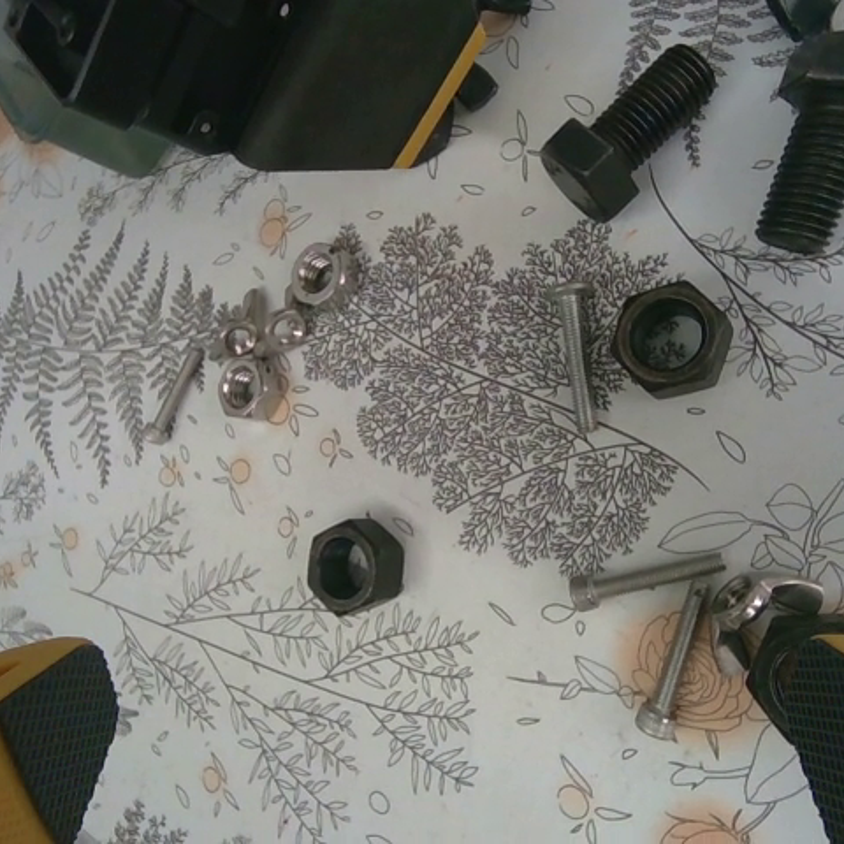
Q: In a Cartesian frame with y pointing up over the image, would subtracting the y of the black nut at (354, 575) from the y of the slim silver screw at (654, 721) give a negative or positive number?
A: negative
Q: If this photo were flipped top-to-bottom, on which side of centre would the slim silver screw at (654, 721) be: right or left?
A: right
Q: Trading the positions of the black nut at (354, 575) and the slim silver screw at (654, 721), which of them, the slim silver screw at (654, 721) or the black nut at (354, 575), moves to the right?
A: the black nut
